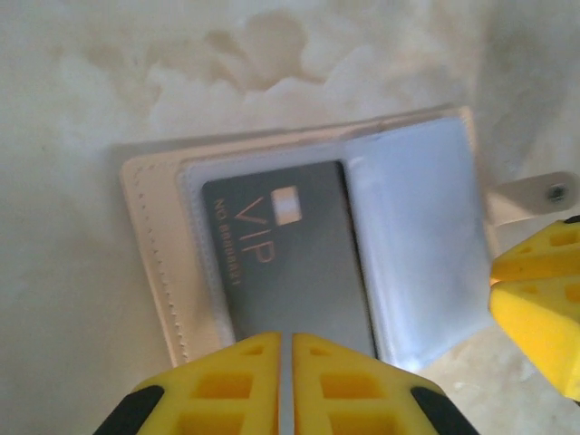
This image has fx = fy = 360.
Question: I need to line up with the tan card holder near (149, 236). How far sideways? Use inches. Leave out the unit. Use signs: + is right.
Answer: -1.5

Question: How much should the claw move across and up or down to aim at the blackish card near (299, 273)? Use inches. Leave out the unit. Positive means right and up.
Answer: [0.2, 0.2]

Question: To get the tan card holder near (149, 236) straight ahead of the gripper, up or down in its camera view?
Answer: up

